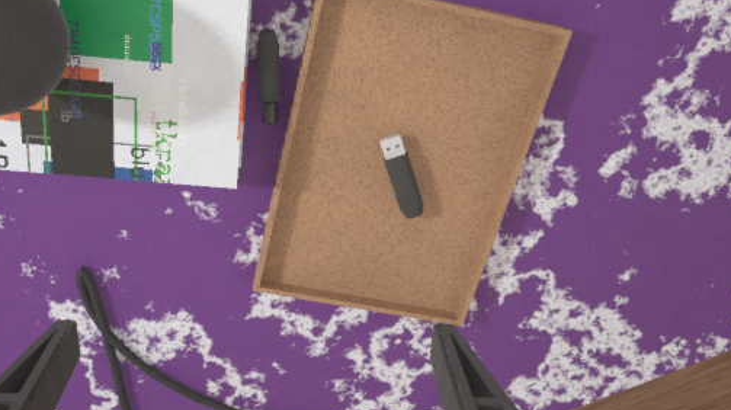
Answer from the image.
The left/right gap between the gripper fingers and the USB stick near (401, 176) measures sixty-nine millimetres to the right.
The end-effector-frame vertical offset from the gripper line to the plug near (268, 74) comes out to twelve millimetres up.
Expressed in the hand's own frame, the displacement to the point at (252, 391) is twenty-four millimetres to the left, two hundred seventeen millimetres down and two hundred twelve millimetres forward.
The off-center distance of the tray near (448, 128) from the gripper centerline is ninety-five millimetres to the right.
Right now, the point at (595, 218) is three hundred one millimetres from the gripper tips.
Only counting the approach direction, the plug near (268, 74) is forward of the fingertip plane by two hundred one millimetres.
